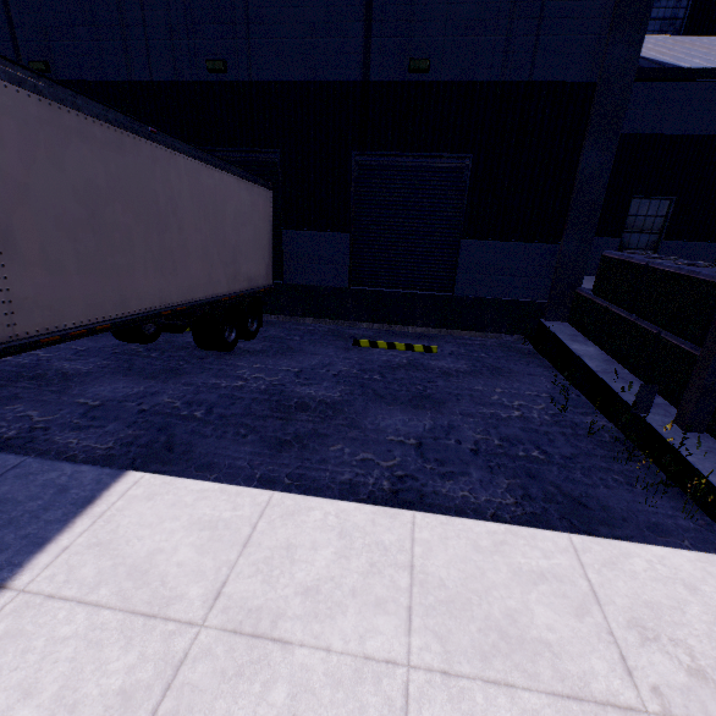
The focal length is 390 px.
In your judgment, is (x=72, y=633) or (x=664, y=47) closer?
(x=72, y=633)

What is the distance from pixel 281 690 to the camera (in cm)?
203

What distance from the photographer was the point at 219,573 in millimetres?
2681

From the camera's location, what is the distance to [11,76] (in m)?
3.93

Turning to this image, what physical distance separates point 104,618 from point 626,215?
1845 cm

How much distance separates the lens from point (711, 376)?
498 centimetres

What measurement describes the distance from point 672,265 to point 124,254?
851cm

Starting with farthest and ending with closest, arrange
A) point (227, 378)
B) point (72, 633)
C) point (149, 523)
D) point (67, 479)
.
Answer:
point (227, 378) → point (67, 479) → point (149, 523) → point (72, 633)

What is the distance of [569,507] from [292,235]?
31.3 ft

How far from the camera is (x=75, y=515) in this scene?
3.14 metres

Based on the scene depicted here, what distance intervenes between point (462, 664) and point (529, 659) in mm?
405

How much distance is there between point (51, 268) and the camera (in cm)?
451

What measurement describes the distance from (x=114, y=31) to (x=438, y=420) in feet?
41.1

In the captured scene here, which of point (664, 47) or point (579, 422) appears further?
point (664, 47)

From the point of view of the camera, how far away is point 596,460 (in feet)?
17.4

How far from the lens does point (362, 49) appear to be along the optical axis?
30.9 feet

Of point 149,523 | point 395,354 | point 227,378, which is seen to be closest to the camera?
point 149,523

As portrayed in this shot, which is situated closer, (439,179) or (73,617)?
(73,617)

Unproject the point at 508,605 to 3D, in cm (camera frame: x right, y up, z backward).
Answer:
(100, -164, -254)

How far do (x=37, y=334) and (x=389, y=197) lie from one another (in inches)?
340

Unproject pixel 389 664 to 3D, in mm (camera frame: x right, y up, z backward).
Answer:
(178, -1743, -2176)

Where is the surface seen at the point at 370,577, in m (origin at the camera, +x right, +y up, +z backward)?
(0.09, -1.54, -2.70)

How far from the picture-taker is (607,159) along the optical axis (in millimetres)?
9215
